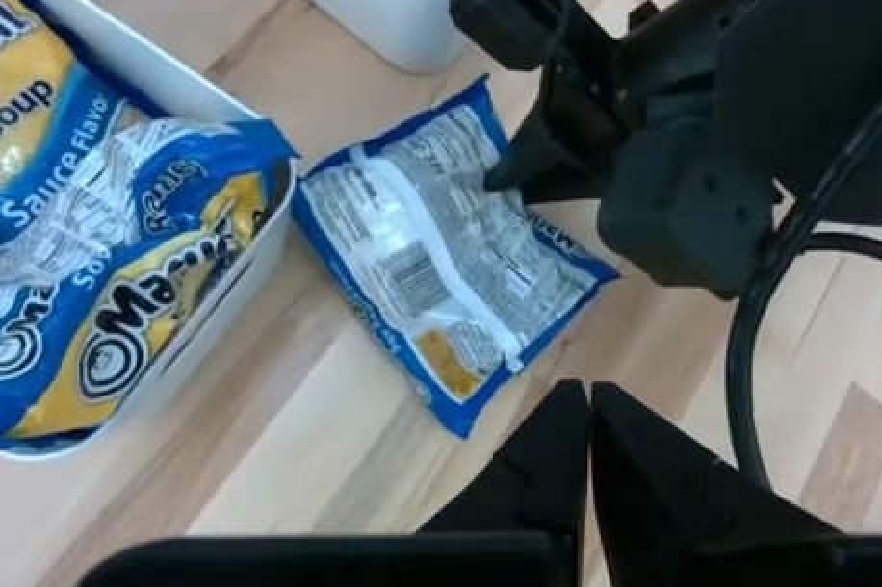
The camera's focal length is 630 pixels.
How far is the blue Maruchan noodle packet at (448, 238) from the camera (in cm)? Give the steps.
Actual span: about 13.9 cm
Edge pixels: (379, 136), (531, 359)
Span in pixels = sqrt((531 - 379)^2 + (359 - 136)^2) = 270 px
Depth = focal length * actual span / span in pixels = 630 * 13.9 / 270 = 32.4 cm
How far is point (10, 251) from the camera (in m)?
0.209
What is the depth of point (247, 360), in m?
0.299
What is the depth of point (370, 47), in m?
0.347
